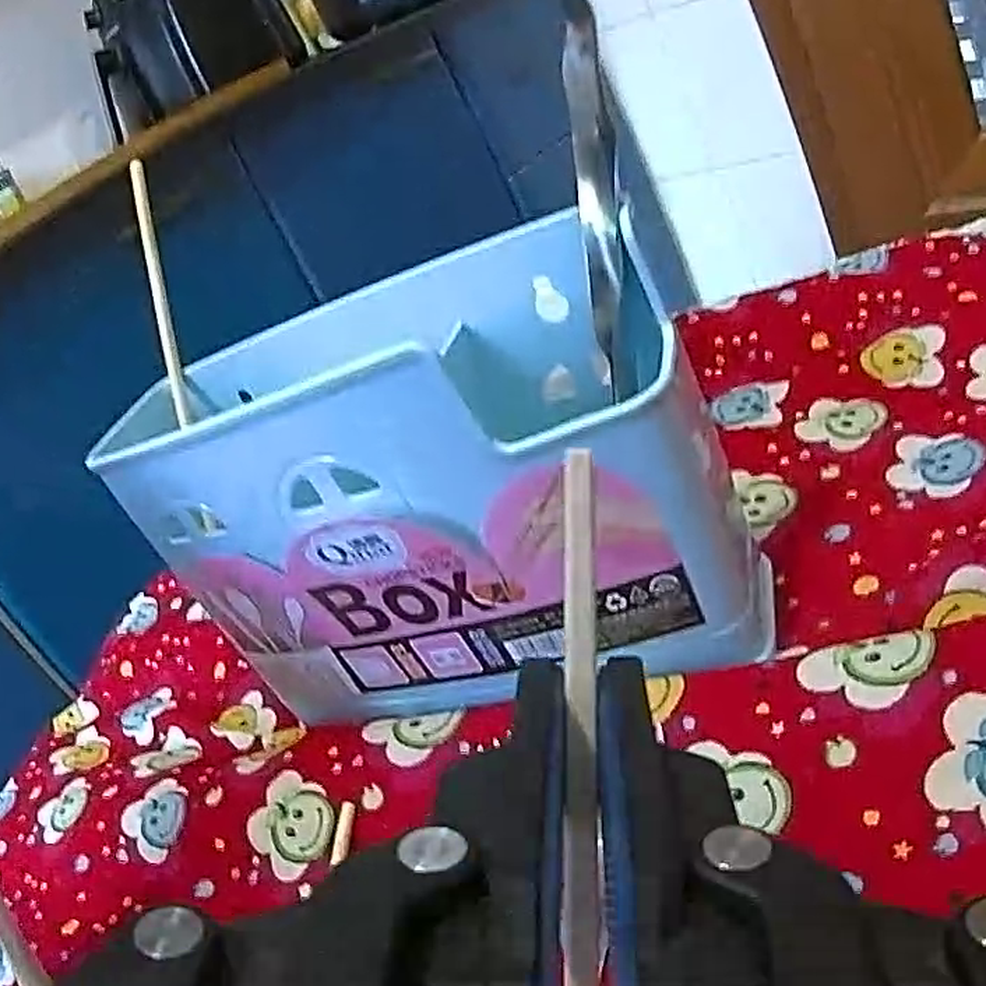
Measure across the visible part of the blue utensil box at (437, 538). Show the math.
Actual size: about 14.1 cm
Edges: (343, 300), (501, 698)
Apparent size = sqrt((501 - 343)^2 + (698 - 300)^2) = 428 px
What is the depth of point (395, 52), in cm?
97.5
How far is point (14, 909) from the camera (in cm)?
28.0
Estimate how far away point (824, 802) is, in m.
0.199
